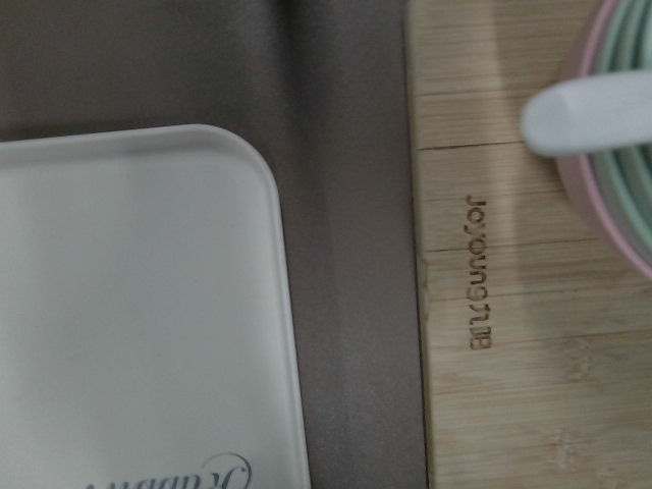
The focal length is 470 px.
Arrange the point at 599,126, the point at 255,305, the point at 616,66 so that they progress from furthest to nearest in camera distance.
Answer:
the point at 255,305 > the point at 616,66 > the point at 599,126

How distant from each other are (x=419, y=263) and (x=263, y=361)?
0.292ft

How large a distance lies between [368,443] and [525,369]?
0.085 meters

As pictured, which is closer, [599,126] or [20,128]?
[599,126]

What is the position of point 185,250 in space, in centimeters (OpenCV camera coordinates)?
(-6.7, 0.3, 22.2)

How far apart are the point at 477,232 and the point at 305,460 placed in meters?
0.140

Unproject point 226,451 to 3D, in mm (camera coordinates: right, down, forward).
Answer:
(-50, 104, 235)

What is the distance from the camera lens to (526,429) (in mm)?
222

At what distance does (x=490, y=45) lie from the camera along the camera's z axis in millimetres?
200

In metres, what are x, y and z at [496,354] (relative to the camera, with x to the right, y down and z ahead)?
(0.078, 0.051, 0.217)

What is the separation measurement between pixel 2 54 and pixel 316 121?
14.2cm

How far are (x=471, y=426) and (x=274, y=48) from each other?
196mm

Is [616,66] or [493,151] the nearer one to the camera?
[616,66]

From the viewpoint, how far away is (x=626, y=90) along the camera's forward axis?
0.106 m

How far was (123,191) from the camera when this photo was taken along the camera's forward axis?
0.713 ft

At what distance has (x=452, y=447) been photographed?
0.222 meters

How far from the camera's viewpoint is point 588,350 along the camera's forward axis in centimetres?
21.8

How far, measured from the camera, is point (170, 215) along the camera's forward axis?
8.65 inches

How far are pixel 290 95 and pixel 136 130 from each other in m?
0.072

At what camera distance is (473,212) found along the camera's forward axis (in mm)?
208

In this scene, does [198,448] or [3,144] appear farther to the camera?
[198,448]

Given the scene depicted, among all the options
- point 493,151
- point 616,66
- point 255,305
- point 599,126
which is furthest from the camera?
point 255,305

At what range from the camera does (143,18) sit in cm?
20.8
